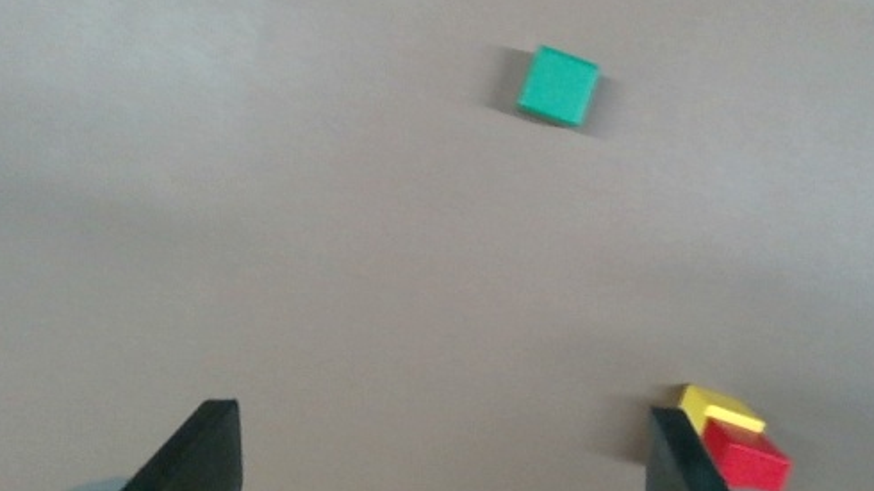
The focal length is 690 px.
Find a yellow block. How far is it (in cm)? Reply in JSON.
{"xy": [703, 402], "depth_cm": 56.4}
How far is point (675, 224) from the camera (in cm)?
58.7
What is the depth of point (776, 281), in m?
0.593
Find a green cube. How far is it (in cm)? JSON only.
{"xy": [560, 79], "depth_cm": 53.0}
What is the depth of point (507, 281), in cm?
58.5
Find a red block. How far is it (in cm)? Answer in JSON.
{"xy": [746, 459], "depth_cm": 50.3}
